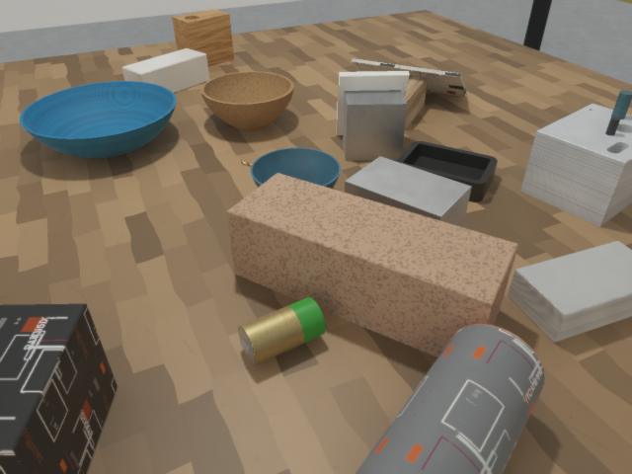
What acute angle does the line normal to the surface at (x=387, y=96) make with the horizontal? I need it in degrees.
90 degrees

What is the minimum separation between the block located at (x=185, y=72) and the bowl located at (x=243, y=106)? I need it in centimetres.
10 cm

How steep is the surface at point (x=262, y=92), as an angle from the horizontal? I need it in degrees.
54 degrees

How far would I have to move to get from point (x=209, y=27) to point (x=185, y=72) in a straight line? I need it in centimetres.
11 cm

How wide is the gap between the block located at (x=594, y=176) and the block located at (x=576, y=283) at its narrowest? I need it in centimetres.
6 cm

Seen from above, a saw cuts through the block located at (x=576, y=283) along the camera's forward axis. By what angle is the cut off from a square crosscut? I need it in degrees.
21 degrees

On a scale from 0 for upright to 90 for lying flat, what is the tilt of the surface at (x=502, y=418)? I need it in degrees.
48 degrees

